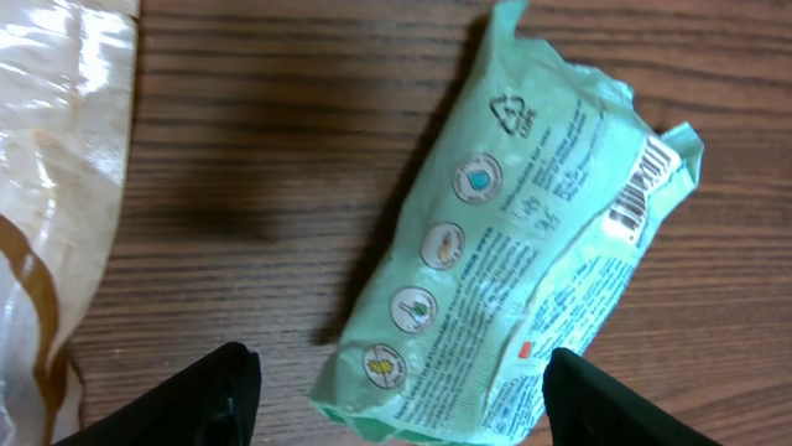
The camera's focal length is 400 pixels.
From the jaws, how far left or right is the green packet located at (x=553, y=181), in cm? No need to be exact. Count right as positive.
4
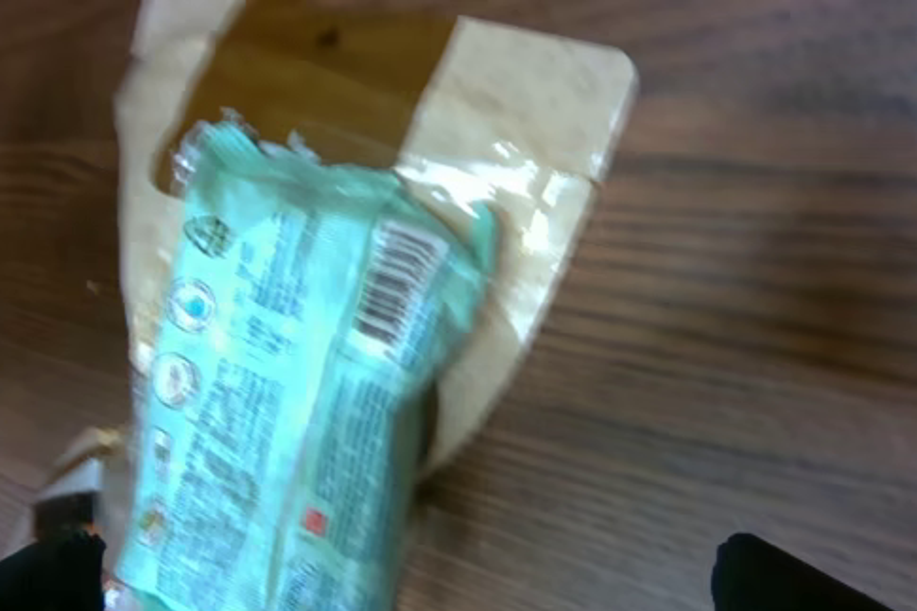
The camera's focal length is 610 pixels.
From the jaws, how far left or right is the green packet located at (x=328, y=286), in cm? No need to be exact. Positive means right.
-2
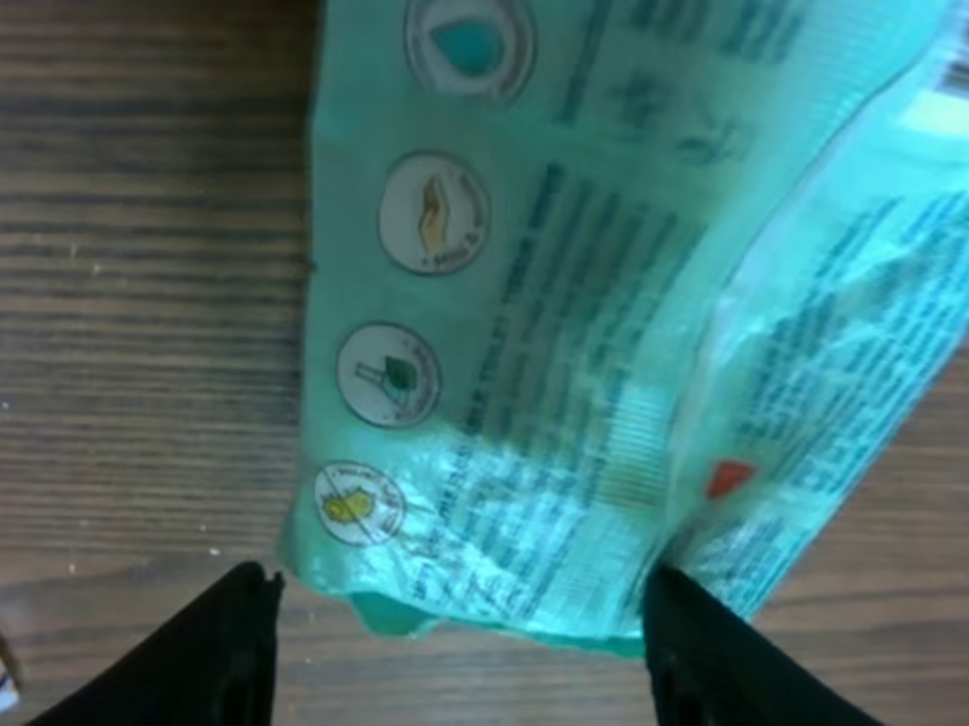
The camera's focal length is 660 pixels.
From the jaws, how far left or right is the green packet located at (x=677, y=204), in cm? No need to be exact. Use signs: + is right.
2
